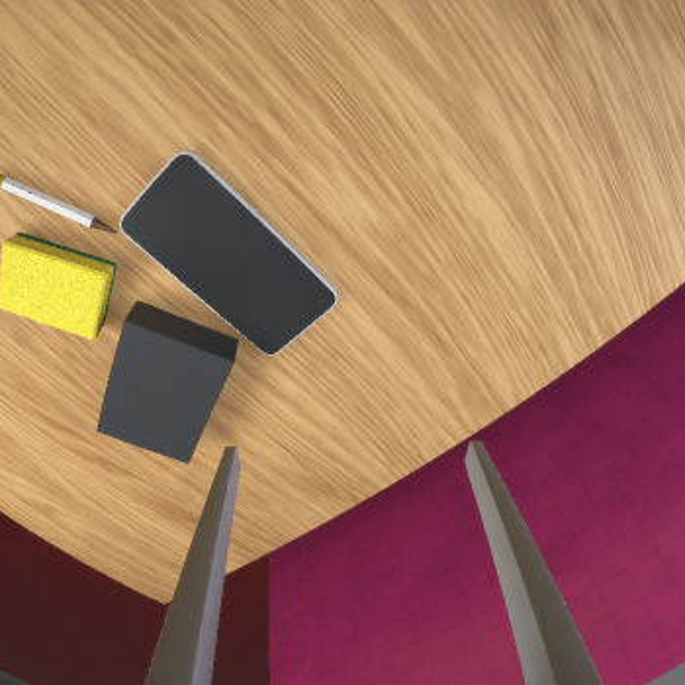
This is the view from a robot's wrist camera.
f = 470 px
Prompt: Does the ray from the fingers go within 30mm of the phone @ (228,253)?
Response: nope

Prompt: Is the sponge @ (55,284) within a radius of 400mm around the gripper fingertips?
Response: yep

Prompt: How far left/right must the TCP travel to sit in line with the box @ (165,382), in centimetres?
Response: It's 12.9cm to the left.

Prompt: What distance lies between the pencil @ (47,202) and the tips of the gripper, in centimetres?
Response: My estimate: 28.6cm.

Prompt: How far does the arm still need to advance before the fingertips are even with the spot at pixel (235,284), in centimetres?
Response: About 20.3cm, forward only.

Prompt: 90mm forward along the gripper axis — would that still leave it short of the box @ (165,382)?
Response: yep

